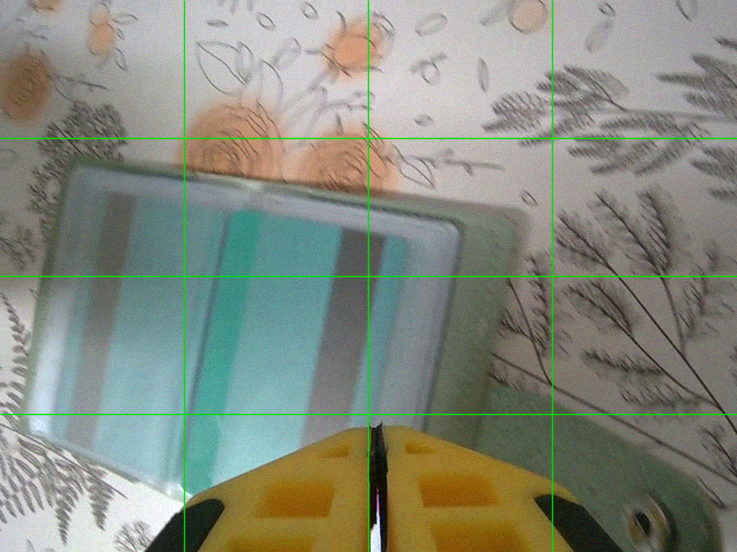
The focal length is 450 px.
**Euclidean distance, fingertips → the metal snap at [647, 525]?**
6.7 cm

